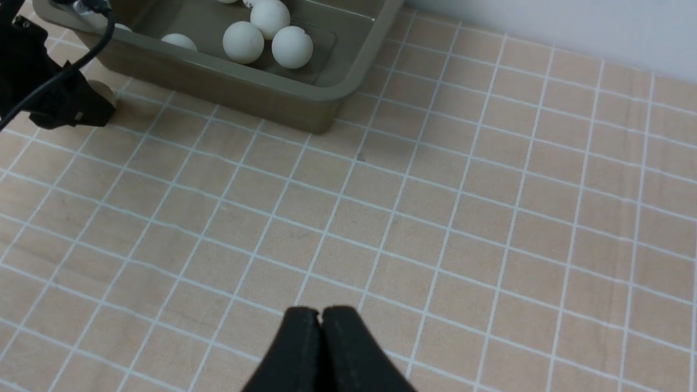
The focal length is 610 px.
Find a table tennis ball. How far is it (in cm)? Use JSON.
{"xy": [243, 37], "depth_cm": 58.1}
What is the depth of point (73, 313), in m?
0.474
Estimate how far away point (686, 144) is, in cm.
54.8
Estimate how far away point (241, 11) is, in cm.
65.1
